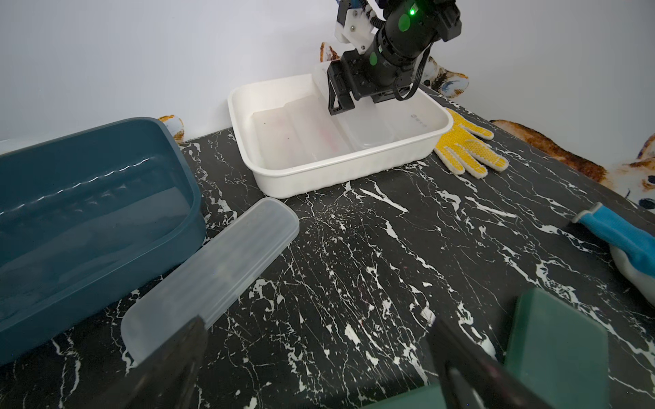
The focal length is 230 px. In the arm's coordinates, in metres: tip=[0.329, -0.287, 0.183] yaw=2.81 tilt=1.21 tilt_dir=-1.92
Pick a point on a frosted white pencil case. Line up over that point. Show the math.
Frosted white pencil case: pixel (212, 276)
Where the gripper would land: (312, 381)
Offset right in the image ≈ -0.120 m
Offset up in the image ≈ 0.092 m
Image right, in the arm's axes = (cos(yaw), sin(yaw)) = (cos(2.81), sin(2.81)) = (-0.946, 0.326)
Image up, in the arm's axes = (-sin(yaw), cos(yaw)) = (-0.326, -0.946)
Move = offset right × image right + offset up × image up = -0.120 × (-0.946, 0.326) + 0.092 × (-0.326, -0.946) = (0.084, -0.126) m
New position = tip + move = (0.329, -0.287) + (0.084, -0.126) = (0.413, -0.413) m
Distance to move = √(0.084² + (-0.126)²) = 0.151 m
Lined up to begin with (within 0.02 m)? 0.151 ≥ 0.02, so no
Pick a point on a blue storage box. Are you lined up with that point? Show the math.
Blue storage box: pixel (187, 170)
Where the gripper would land: (312, 381)
Offset right in the image ≈ -0.166 m
Offset up in the image ≈ 0.197 m
Image right, in the arm's axes = (cos(yaw), sin(yaw)) = (cos(2.81), sin(2.81)) = (-0.946, 0.326)
Image up, in the arm's axes = (-sin(yaw), cos(yaw)) = (-0.326, -0.946)
Move = offset right × image right + offset up × image up = -0.166 × (-0.946, 0.326) + 0.197 × (-0.326, -0.946) = (0.093, -0.240) m
New position = tip + move = (0.329, -0.287) + (0.093, -0.240) = (0.422, -0.527) m
Distance to move = √(0.093² + (-0.240)²) = 0.257 m
Lined up (within 0.02 m)? 0.257 ≥ 0.02, so no
